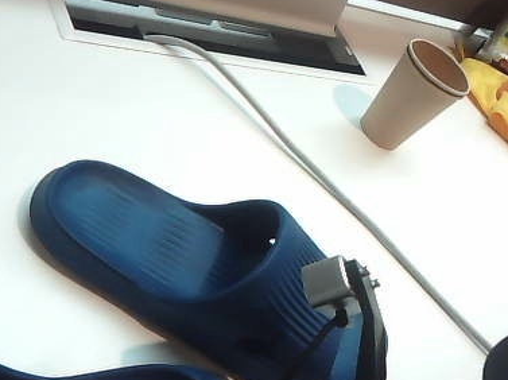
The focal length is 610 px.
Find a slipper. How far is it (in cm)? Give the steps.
Location: (208, 274)
Endpoints: (56, 170), (319, 329)
Size in the image = √((319 − 56)² + (329 − 170)²) = 307 px
True size ≈ 20.6 cm
Distance = focal length × true size / size in the image = 610 × 20.6 / 307 = 40.9 cm
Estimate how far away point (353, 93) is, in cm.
71.7
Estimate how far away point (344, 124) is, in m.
0.671
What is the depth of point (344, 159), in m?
0.632
